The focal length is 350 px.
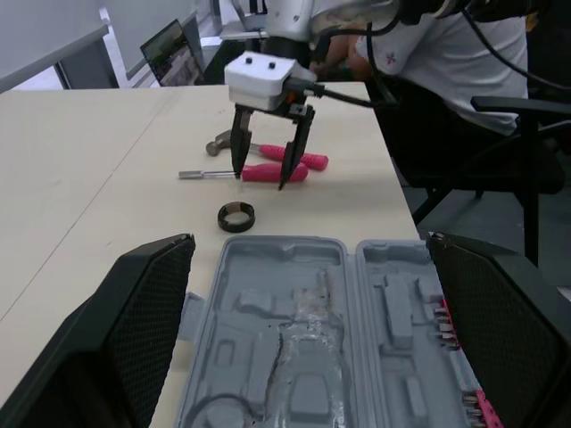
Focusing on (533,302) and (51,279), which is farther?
(51,279)

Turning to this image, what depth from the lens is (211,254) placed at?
364 millimetres

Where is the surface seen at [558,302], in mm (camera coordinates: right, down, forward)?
(49, 16, 62)

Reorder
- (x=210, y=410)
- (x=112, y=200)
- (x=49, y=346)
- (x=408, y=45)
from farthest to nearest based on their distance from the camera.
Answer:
(x=408, y=45)
(x=112, y=200)
(x=210, y=410)
(x=49, y=346)

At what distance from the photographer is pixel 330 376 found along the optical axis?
0.25 metres

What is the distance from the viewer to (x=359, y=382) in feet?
0.79

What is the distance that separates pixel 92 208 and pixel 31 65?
0.73 m

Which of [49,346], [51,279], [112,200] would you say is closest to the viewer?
[49,346]

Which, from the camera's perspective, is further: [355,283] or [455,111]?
[455,111]

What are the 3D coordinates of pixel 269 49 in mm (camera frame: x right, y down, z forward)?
(-14, -156, 331)

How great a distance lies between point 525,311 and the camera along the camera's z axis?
6.3 centimetres

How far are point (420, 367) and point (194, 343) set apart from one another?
167 mm

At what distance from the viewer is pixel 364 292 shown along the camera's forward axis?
0.29 metres

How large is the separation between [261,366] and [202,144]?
0.37 metres

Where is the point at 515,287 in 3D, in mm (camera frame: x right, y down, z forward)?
(44, 14, 66)

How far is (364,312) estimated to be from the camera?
0.920 feet

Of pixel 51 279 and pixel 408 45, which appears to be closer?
pixel 51 279

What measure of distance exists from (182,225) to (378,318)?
23.8 centimetres

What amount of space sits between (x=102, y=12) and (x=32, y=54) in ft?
1.11

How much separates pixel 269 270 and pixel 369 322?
0.10 metres

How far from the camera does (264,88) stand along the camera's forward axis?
298mm

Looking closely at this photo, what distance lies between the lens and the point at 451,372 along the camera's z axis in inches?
9.77

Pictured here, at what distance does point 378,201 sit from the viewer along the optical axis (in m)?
0.42
